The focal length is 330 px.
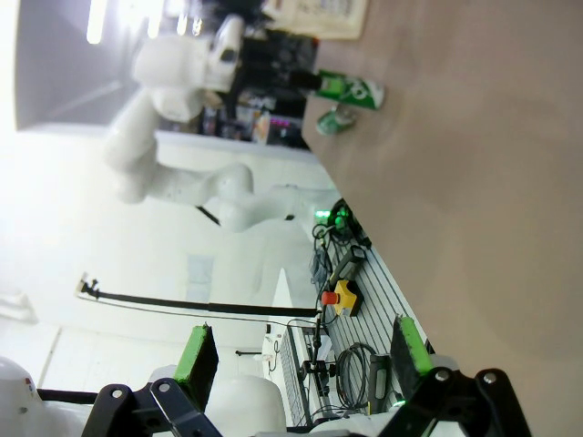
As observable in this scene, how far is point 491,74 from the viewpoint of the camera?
0.298 metres

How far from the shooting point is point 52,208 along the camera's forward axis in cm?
172.9

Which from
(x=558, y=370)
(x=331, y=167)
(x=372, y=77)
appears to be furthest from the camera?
(x=331, y=167)

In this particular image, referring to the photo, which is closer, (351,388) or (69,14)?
(351,388)

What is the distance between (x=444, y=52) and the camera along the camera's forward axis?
382 millimetres

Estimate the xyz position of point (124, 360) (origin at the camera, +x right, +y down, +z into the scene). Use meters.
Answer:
(-1.329, 1.058, 2.207)

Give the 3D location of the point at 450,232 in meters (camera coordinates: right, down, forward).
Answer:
(0.183, 0.008, 0.361)

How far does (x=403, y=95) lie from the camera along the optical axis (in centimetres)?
49.1

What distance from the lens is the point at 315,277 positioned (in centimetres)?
127.5

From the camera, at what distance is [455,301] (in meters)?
0.337

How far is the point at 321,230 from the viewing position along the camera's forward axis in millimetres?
1091

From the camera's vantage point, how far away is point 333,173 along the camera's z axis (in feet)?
2.609

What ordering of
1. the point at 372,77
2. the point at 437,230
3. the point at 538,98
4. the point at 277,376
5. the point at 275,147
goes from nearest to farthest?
the point at 538,98, the point at 437,230, the point at 372,77, the point at 277,376, the point at 275,147

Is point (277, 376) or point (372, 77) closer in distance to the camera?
point (372, 77)

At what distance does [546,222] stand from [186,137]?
1.921 meters

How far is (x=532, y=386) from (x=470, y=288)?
0.130m

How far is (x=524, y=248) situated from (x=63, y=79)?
2.637m

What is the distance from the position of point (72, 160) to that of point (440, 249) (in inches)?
77.92

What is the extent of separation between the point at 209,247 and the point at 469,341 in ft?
6.381

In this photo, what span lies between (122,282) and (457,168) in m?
2.308

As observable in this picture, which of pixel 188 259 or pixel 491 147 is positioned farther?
pixel 188 259

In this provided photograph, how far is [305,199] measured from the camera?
1078 mm

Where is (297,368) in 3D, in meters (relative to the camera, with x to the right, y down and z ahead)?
(0.010, 0.530, 1.155)
